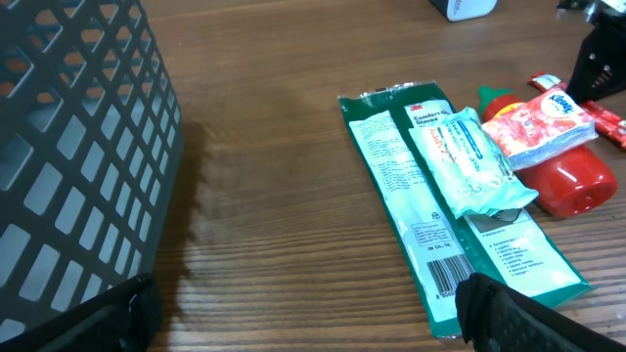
Query: Approach-axis distance from fingertips to the long green packet, please. Use inches. Tell me briefly.
Result: 6.1 inches forward.
Query: What's the fingertip-to-target distance if the target is the red bottle (inches)? Tell me briefly.
Result: About 11.4 inches.
